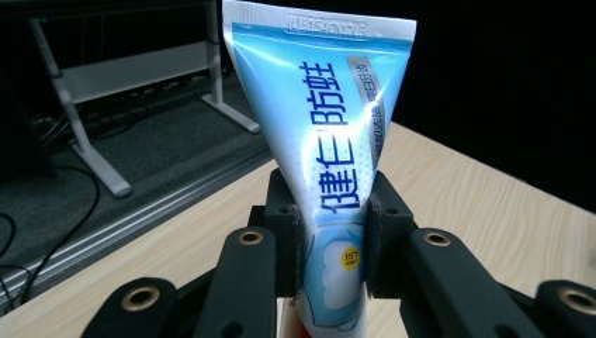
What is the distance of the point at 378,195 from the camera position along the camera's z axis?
8.6 centimetres

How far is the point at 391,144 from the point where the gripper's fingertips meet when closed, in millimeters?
471

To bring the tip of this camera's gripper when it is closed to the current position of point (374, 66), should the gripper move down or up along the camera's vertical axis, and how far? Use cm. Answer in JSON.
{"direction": "up", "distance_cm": 3.9}

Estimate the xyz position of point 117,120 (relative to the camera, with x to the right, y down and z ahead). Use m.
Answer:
(-1.012, -0.273, 1.698)

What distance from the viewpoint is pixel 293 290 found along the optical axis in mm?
82

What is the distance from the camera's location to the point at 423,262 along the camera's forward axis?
0.07 metres

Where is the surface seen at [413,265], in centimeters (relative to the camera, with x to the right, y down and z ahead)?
(2.6, 2.2, 6.9)

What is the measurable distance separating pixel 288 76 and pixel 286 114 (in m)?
0.01

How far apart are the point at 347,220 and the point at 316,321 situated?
0.097ft

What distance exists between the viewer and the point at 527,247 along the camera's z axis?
401 mm

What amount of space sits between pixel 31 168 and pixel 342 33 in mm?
1467

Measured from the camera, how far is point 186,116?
71.12 inches

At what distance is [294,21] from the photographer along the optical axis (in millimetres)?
93

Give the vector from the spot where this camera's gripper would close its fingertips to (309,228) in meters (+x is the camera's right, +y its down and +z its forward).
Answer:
(-0.006, 0.009, -0.030)

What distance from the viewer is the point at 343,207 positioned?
8.5 cm

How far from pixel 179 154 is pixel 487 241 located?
4.684 feet

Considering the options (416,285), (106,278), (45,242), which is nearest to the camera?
(416,285)

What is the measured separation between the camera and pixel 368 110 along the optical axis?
0.09 m

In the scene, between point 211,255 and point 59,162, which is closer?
point 211,255

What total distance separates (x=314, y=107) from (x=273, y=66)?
0.056 feet

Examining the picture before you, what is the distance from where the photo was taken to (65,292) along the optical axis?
0.29 metres

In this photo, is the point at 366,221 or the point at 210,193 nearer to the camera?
the point at 366,221

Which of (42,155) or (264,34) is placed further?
(42,155)

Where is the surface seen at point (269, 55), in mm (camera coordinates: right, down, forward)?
(-9, -33, 90)

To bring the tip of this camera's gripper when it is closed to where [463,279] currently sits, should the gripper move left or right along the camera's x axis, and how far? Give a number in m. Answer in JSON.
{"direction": "right", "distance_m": 0.022}

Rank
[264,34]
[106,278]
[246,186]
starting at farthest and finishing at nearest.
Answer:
[246,186], [106,278], [264,34]

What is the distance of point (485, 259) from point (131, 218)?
1.21 meters
